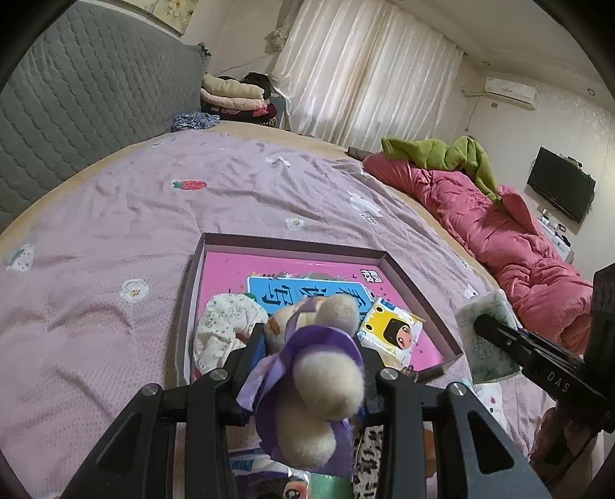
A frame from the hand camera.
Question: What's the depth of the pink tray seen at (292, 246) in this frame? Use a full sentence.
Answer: In camera coordinates, the pink tray seen at (292, 246) has a depth of 0.347 metres.

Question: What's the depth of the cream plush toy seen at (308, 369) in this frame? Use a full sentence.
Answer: In camera coordinates, the cream plush toy seen at (308, 369) has a depth of 0.071 metres.

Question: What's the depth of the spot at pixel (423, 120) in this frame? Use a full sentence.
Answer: In camera coordinates, the spot at pixel (423, 120) has a depth of 2.397 metres.

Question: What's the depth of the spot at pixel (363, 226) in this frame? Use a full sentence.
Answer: In camera coordinates, the spot at pixel (363, 226) has a depth of 0.496 metres.

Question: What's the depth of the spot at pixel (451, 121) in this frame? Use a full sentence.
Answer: In camera coordinates, the spot at pixel (451, 121) has a depth of 2.393 metres.

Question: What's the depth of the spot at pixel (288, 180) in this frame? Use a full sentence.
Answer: In camera coordinates, the spot at pixel (288, 180) has a depth of 0.579 metres.

